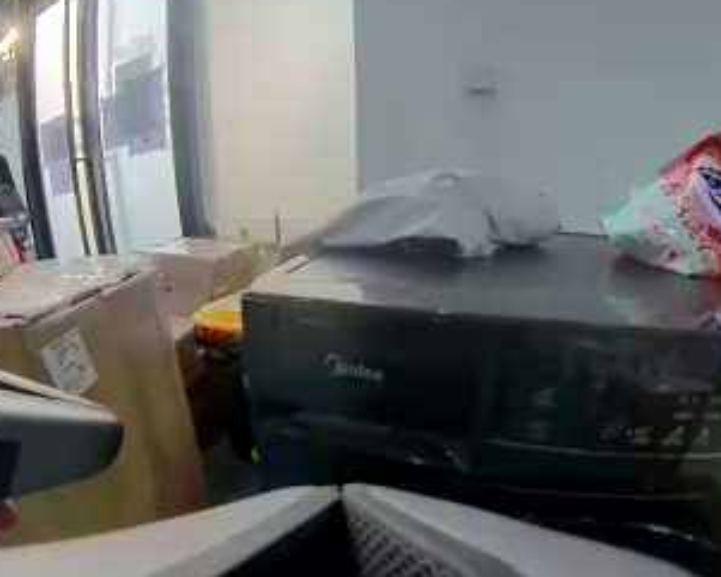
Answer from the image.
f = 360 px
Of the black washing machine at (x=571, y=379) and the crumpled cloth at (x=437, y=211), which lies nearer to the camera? black washing machine
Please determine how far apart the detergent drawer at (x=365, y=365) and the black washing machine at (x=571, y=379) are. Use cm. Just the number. 14.1
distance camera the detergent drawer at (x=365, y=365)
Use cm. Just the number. 25.7
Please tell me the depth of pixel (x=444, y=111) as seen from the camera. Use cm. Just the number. 99.0
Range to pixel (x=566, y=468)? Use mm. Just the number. 225
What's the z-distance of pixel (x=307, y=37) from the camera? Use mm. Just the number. 1299
